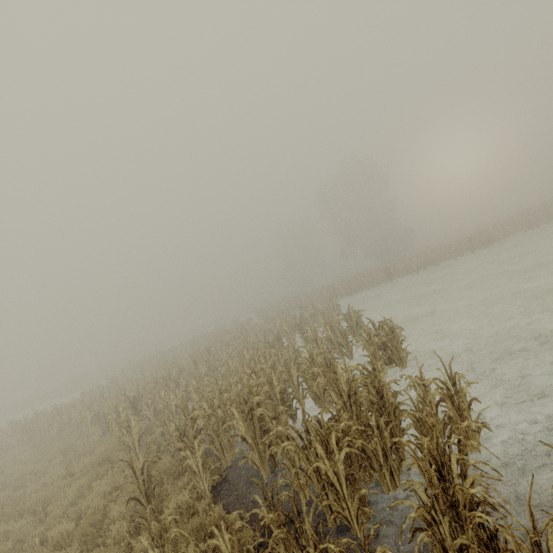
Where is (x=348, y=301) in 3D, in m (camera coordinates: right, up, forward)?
(7.14, -2.52, 27.38)

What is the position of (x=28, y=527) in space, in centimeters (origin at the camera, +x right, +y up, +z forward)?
(-651, -660, 727)

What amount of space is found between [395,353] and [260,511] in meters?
6.68

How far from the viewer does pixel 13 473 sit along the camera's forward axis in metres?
12.7

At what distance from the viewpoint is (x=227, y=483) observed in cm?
661

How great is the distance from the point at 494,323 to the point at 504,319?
17.5 inches

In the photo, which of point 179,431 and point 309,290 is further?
point 309,290

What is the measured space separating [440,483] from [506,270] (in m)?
19.0

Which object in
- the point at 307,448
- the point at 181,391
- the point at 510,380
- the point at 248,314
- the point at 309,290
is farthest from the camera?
the point at 248,314

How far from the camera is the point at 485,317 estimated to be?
36.8ft

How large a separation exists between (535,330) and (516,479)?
649 centimetres

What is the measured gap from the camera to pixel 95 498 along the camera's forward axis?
6750mm

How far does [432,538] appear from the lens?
9.01ft

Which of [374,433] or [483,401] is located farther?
[483,401]

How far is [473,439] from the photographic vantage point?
490 centimetres

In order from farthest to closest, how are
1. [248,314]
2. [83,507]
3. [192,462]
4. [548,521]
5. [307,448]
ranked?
1. [248,314]
2. [83,507]
3. [192,462]
4. [307,448]
5. [548,521]

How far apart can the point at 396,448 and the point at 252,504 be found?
311 cm

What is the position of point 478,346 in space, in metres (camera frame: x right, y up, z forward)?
(6.58, -2.30, 9.02)

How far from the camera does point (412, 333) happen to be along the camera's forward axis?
490 inches

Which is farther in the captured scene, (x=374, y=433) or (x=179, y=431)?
(x=179, y=431)
